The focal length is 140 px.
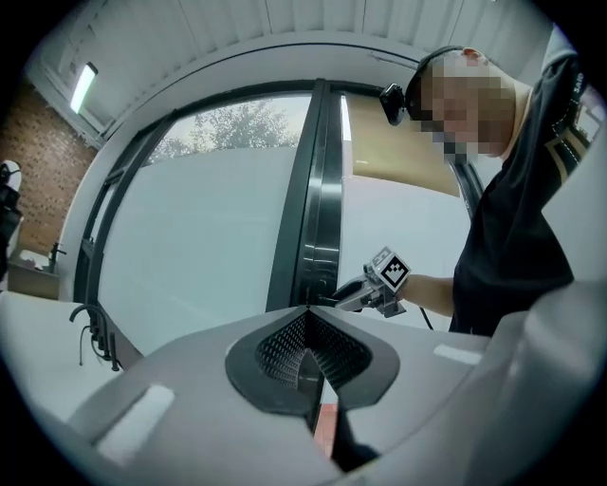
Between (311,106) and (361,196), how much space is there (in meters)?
0.593

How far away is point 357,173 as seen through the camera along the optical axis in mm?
527

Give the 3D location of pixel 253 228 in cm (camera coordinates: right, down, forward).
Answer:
(-18.6, -4.4, 50.3)

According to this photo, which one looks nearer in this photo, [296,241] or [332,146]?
[296,241]

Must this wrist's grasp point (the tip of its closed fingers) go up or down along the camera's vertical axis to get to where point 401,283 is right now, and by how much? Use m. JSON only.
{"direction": "down", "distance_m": 0.041}

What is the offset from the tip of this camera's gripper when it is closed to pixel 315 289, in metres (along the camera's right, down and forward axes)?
(0.022, 0.088, 0.292)

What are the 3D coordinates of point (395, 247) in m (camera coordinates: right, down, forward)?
(0.317, 0.024, 0.455)

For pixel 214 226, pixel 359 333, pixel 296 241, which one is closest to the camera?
pixel 359 333

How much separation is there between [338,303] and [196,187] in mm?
794

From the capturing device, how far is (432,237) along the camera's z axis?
45.9 centimetres

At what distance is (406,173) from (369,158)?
179 millimetres

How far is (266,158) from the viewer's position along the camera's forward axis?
1.964 feet

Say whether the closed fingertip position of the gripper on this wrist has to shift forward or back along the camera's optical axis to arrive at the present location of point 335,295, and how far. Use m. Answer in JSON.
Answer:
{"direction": "forward", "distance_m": 0.255}

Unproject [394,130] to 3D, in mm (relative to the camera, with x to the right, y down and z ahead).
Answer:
(488, -602, 594)

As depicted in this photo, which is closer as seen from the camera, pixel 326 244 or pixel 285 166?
pixel 326 244

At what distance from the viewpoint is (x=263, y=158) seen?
0.601 metres

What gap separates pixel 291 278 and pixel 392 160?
64.8 cm

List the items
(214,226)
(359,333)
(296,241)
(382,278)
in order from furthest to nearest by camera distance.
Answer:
(214,226), (296,241), (382,278), (359,333)

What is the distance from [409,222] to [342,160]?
1.198 feet

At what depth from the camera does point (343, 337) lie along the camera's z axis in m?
0.070

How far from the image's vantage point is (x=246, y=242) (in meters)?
0.490

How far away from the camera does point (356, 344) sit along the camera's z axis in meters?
0.062

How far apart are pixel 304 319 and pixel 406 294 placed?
30.9cm

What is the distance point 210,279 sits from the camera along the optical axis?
45.8 centimetres

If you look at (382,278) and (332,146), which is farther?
(332,146)

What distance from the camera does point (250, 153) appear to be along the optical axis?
621 mm

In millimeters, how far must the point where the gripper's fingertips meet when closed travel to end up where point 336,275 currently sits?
328
